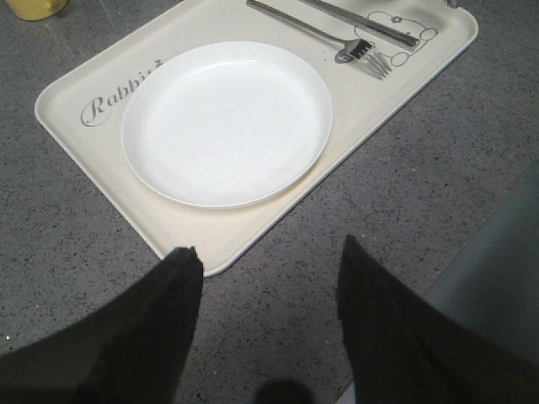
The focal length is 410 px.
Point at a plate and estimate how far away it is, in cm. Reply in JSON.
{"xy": [227, 124], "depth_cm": 37.6}
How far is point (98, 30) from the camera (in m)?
0.47
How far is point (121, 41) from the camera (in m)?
0.44
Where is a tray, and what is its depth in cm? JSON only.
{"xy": [81, 107], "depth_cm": 40.7}
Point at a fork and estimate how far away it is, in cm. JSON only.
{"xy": [358, 50], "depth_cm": 41.1}
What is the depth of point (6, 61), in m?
0.46
